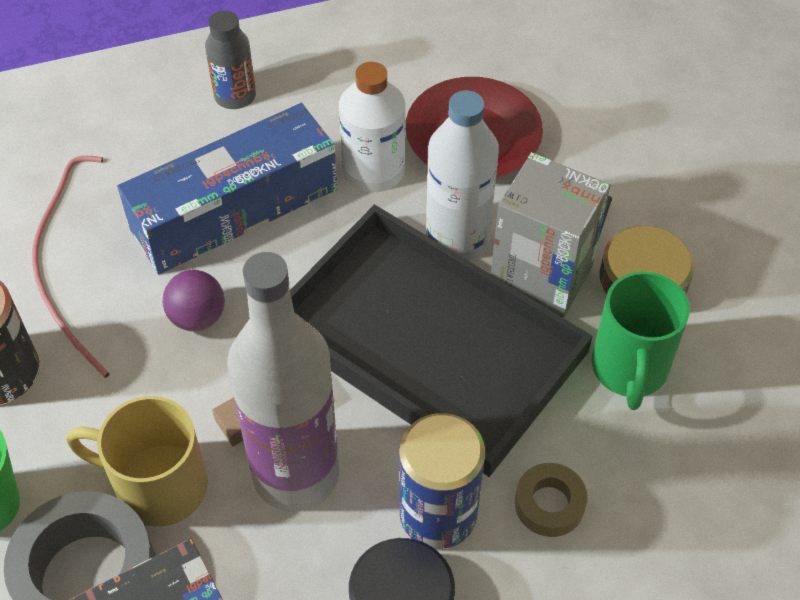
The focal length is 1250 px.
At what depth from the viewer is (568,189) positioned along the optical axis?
1.097 meters

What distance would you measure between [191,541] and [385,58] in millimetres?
669

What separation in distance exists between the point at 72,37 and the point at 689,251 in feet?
5.142

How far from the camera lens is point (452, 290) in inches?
46.76

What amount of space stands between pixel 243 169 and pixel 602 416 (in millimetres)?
405

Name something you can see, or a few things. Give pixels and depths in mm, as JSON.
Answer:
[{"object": "ball", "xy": [193, 300], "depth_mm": 1122}]

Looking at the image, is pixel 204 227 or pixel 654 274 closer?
pixel 654 274

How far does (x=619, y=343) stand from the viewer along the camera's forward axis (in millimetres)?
1068

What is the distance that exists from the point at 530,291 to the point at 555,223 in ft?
0.347

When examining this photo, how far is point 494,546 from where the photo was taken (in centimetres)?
104.7

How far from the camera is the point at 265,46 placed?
1372mm

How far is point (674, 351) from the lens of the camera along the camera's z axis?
1084mm

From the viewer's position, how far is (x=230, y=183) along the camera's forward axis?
3.849ft

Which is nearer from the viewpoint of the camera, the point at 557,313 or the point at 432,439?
the point at 432,439

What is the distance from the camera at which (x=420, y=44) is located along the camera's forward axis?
137.4 centimetres

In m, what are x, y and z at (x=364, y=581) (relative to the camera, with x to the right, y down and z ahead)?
(-0.028, 0.223, 0.993)

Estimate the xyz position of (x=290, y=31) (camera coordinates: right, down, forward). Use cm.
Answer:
(-12.1, -29.7, 138.5)
